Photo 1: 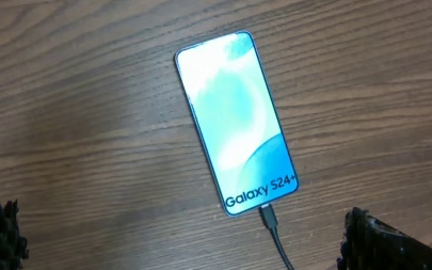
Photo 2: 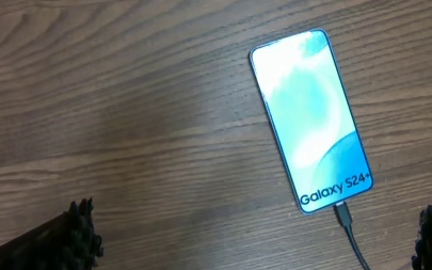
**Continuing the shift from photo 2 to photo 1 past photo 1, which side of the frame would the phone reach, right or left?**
Left.

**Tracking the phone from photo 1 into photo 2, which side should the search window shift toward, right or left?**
Right.

